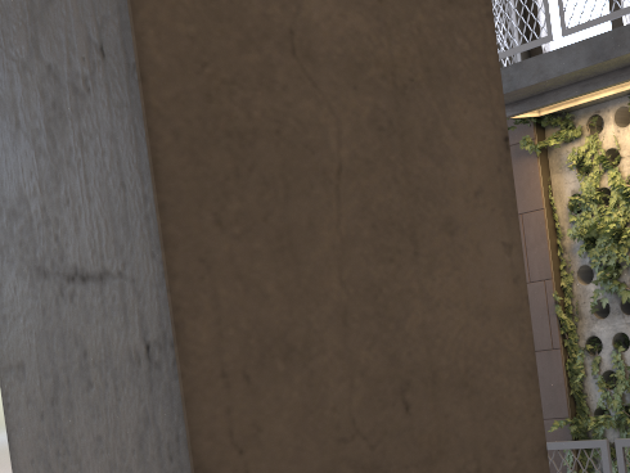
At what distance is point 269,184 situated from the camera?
3.67ft

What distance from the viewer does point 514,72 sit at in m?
7.19

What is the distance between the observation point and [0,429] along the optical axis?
8.64 meters

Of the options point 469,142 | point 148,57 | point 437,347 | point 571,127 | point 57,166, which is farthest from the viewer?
point 571,127

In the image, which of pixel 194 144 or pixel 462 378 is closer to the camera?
pixel 194 144

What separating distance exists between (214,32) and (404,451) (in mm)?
461

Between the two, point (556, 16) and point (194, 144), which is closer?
point (194, 144)

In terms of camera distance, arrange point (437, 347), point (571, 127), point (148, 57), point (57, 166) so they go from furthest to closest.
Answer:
1. point (571, 127)
2. point (437, 347)
3. point (57, 166)
4. point (148, 57)

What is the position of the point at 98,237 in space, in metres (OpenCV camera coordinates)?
(-0.20, 0.00, 1.10)

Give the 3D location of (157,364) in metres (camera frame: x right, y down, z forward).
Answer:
(-0.14, 0.12, 1.03)

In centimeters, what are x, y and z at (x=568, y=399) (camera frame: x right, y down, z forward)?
(182, 116, 792)

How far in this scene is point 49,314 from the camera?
1168 mm

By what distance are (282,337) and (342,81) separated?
0.94 feet

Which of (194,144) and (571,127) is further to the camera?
(571,127)

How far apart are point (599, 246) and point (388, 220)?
685 cm

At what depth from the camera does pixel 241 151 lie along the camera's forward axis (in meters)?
1.10

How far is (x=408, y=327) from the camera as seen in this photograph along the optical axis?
3.99 feet

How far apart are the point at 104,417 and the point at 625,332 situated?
7.03 m

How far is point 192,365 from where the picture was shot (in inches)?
40.1

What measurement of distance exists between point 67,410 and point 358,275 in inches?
12.8

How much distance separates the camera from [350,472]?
1123 mm

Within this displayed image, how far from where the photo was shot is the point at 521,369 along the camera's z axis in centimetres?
133

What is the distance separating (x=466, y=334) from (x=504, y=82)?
6.15 metres
